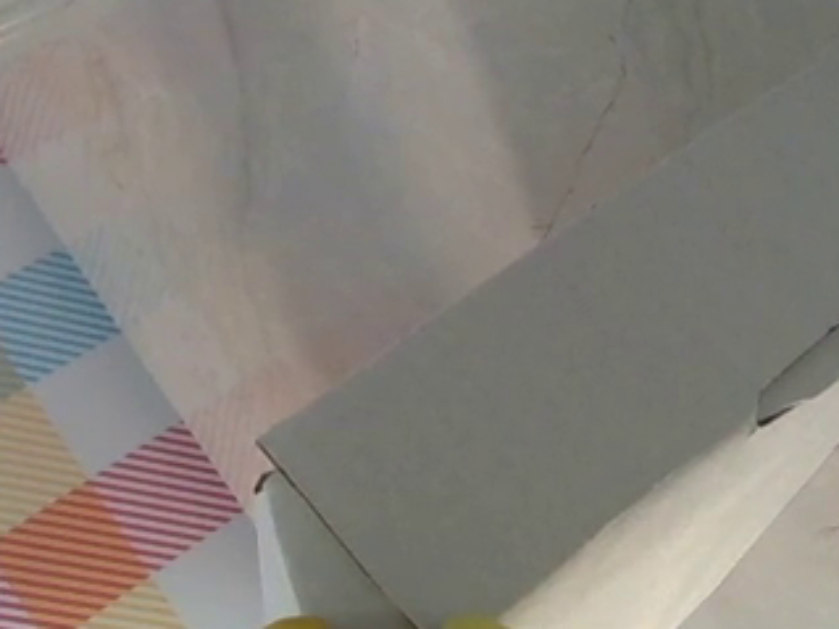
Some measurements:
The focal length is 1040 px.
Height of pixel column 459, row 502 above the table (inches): 5
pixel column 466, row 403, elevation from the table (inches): 4
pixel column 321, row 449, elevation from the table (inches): 5
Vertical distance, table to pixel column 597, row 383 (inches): 4
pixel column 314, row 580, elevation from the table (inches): 5
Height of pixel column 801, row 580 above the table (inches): 0
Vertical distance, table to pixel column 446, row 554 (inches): 5
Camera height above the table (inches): 6
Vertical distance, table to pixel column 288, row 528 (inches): 5
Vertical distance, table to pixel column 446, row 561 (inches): 5
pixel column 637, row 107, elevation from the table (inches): 0
